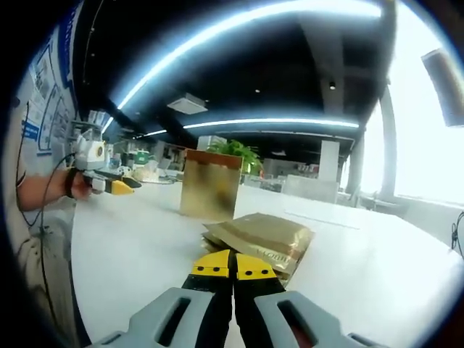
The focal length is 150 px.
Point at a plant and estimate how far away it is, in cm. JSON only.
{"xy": [234, 148], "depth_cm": 94.0}
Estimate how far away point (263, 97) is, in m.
3.31
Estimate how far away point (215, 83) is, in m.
2.93
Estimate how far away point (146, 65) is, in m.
2.07
